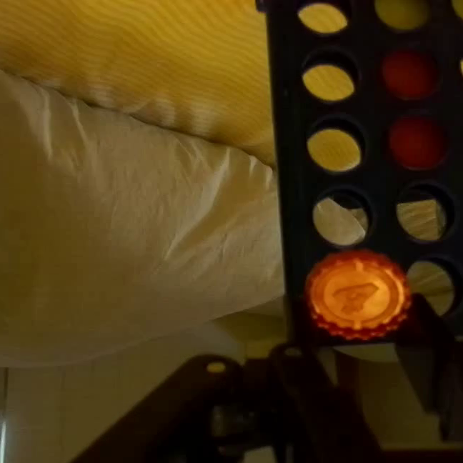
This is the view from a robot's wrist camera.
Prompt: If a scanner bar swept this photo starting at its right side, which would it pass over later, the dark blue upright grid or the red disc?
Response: The red disc.

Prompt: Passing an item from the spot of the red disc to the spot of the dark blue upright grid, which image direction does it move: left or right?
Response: Right.

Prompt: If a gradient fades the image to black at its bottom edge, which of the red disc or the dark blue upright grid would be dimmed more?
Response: The red disc.

